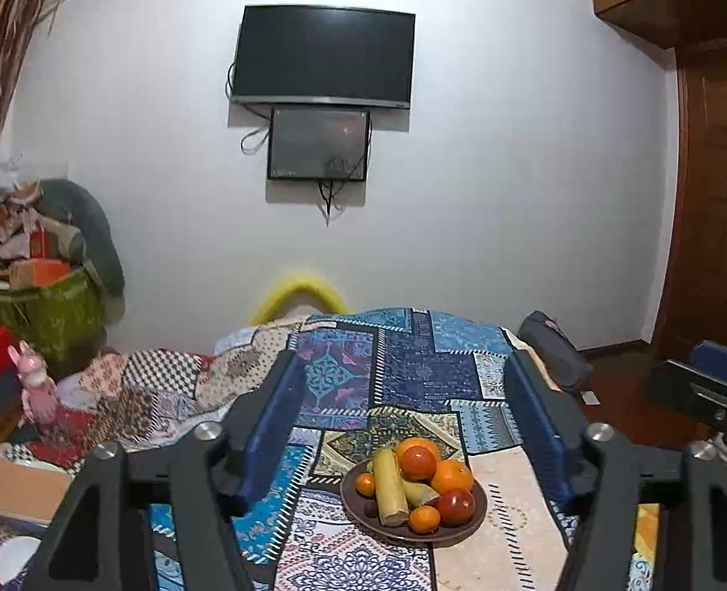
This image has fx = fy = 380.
Question: Along the viewing direction, how far away is the spot at <407, 38>? Tell me briefly.
Answer: Estimated at 128.6 cm.

Question: How far is the dark brown plate at <356, 502> from me, looking through this camera? Tell me briefly.
Answer: 44.0 cm, roughly.

Question: Which is nearer to the camera, would you say: the spot at <691, 34> or the spot at <375, 420>? Tell me briefly.
Answer: I'd say the spot at <375, 420>.

Question: How far is the long yellow-green banana at <390, 487> from where the picture was taken? Tell me briefly.
Answer: 42.4 cm or so.

Question: Which one is deeper in the image, the spot at <262, 420> or the spot at <576, 12>? Tell me briefly.
Answer: It's the spot at <576, 12>.

Question: need distance the long yellow-green banana at <390, 487> to the dark brown plate at <356, 502>
Tell me briefly.
Answer: Around 5.6 cm.

Question: Please tell me the depth of the spot at <573, 84> as seen from the camera. Tell me briefly.
Answer: It's 146.3 cm away.

